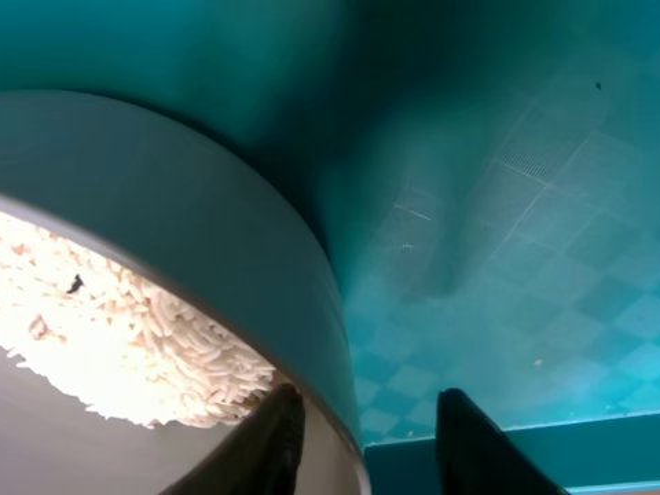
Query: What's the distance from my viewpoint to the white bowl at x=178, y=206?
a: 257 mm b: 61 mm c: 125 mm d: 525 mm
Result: b
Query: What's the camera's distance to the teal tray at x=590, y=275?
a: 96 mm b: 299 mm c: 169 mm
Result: a
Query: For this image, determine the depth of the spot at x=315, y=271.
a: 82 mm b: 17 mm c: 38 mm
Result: a
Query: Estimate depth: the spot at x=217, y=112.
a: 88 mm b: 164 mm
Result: a
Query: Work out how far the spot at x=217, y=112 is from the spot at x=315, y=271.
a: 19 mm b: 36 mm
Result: b
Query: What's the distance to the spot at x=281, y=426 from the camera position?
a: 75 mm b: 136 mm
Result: a
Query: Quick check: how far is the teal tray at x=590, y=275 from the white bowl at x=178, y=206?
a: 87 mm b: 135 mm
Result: a
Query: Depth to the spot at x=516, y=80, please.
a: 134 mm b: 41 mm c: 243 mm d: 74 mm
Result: d
